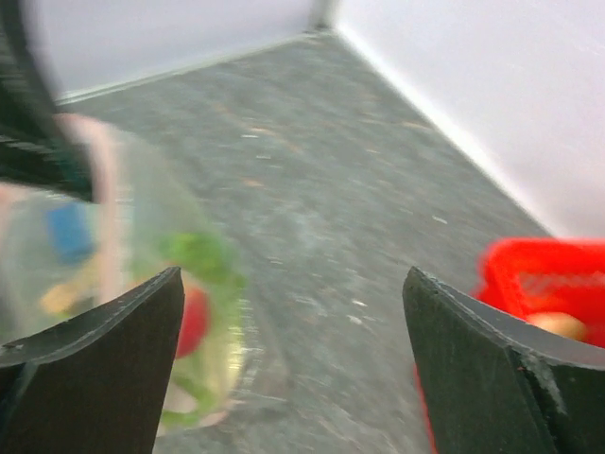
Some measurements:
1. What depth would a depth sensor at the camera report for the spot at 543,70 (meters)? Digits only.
0.581
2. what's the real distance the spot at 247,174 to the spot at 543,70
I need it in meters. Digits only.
0.450
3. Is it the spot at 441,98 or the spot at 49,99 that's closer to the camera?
spot at 49,99
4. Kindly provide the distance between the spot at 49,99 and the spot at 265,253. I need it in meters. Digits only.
0.362
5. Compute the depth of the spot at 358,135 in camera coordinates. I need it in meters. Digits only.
0.704
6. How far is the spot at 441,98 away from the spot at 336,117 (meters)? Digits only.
0.192
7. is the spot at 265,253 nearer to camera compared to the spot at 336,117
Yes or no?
yes
